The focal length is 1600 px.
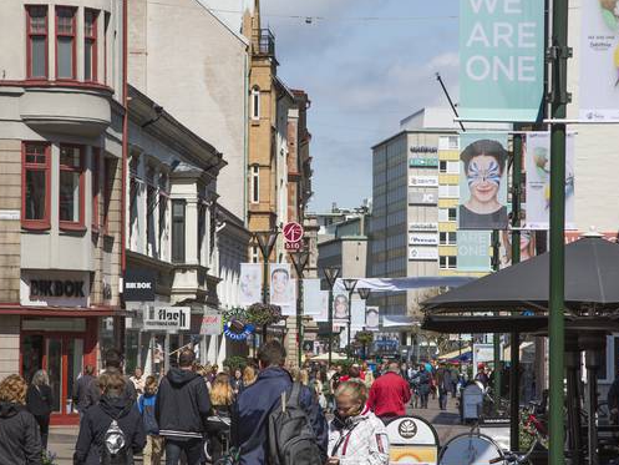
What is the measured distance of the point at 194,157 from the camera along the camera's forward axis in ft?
194

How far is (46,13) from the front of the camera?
4057 cm

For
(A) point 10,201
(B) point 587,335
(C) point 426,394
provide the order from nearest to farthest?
(B) point 587,335, (A) point 10,201, (C) point 426,394

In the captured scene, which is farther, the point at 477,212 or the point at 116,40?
the point at 116,40

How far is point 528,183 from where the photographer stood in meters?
23.4

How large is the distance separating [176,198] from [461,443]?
40.6 meters

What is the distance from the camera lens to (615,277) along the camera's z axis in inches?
504

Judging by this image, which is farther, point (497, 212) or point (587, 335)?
point (497, 212)

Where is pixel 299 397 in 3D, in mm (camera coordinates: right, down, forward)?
(-71, 1175, 11476)

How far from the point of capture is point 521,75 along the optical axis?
1055 cm

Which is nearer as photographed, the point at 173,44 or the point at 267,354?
the point at 267,354

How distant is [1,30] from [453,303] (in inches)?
1144

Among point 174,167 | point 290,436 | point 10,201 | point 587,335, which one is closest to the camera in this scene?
point 290,436

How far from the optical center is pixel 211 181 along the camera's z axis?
62.0 meters

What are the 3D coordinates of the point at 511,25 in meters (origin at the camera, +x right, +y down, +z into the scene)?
(1.32, -1.35, 10.45)

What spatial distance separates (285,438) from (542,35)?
3283mm

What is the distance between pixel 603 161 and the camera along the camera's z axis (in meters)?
49.9

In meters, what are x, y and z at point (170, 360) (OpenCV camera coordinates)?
(-4.67, 4.30, 53.77)

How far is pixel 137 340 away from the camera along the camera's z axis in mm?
49332

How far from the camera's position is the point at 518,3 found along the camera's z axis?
34.3 feet

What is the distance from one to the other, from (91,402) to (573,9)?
27.6 meters

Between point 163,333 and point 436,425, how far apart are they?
11.4 meters

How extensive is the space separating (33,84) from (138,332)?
1147cm
